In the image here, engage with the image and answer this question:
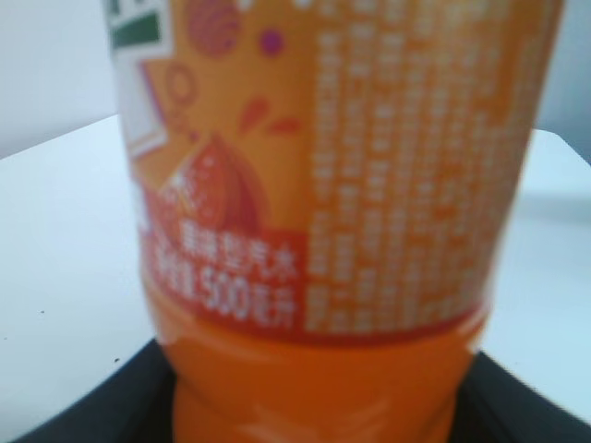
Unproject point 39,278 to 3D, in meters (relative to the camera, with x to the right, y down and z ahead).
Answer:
(-0.111, 0.031, 0.198)

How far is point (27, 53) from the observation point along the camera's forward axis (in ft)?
1.328

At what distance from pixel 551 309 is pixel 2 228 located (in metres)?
0.260

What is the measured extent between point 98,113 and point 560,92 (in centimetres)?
43.4

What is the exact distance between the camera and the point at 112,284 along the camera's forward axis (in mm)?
195

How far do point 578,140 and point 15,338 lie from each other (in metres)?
0.455

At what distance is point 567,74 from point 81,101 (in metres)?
0.447

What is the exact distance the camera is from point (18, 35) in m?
0.395

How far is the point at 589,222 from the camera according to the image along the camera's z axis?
0.246 meters

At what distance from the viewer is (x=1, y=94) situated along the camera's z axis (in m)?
0.406

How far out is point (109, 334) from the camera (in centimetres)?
16.7

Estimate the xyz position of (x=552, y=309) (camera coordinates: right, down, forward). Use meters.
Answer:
(0.101, 0.041, 0.180)

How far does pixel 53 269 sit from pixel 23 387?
7.1 centimetres

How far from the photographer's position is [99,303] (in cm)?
18.3

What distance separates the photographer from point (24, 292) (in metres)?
0.189

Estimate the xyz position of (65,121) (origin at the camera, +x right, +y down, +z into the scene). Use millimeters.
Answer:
(-224, -83, 445)

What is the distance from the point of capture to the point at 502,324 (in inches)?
6.73
